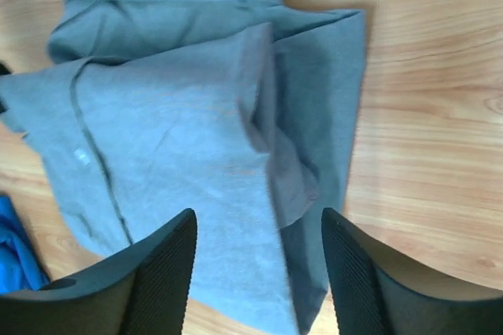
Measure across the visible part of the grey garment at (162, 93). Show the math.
Physical size ~ 24.1 cm
Edges: (50, 39), (347, 182)
Apparent size = sqrt((347 - 50)**2 + (182 - 39)**2) = 330 px
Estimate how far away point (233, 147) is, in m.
0.193
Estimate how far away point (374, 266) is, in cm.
8.9
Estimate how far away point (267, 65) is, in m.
0.200
